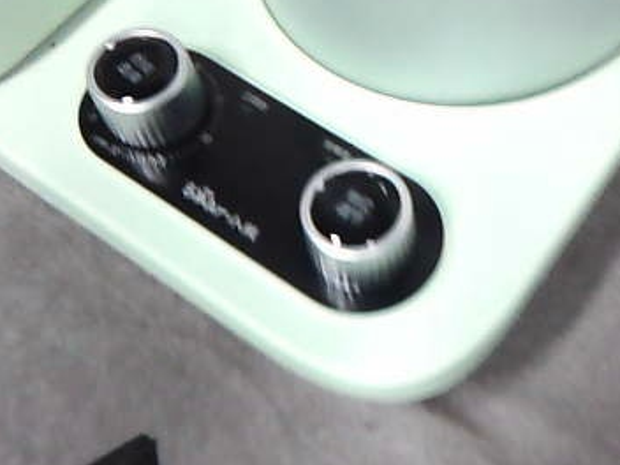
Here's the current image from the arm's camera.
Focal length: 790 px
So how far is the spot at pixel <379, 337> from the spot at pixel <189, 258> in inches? They're about 2.5 inches apart.
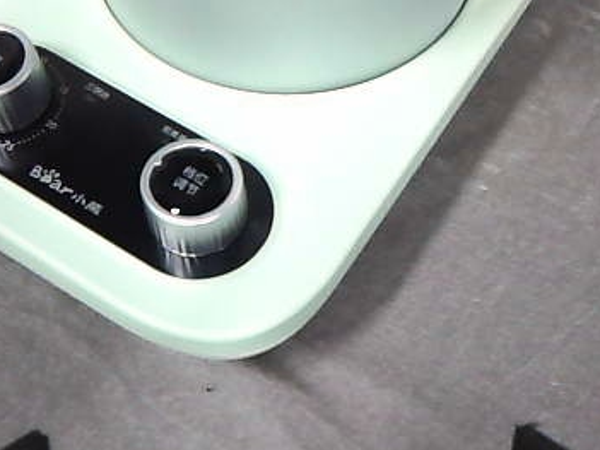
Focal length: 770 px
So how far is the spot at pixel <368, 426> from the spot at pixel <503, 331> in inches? They're about 2.6 inches apart.
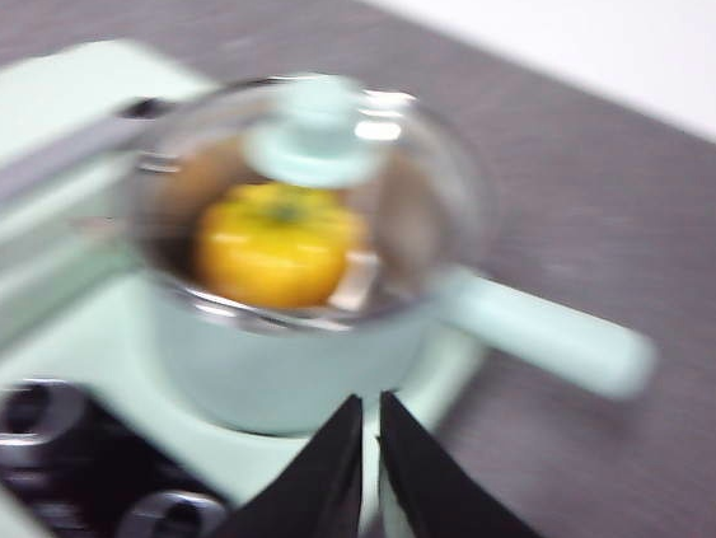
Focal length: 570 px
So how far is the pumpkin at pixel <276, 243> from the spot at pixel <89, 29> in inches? They're about 18.8 inches apart.
